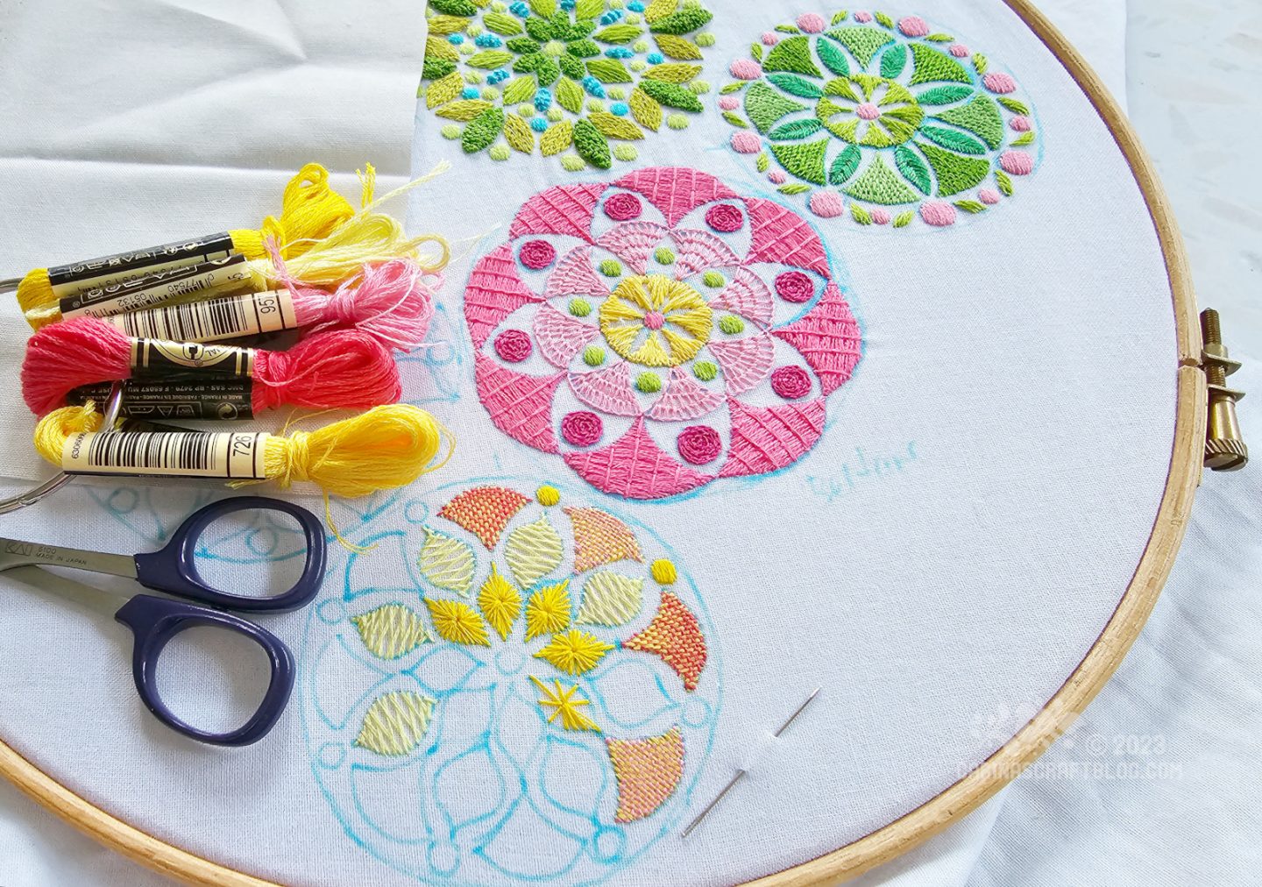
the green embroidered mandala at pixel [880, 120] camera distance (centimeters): 37.4
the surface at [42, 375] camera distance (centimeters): 31.1
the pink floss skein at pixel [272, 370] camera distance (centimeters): 31.6
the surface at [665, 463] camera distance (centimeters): 32.3
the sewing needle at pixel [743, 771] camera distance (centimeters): 29.6
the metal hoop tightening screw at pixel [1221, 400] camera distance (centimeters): 34.7
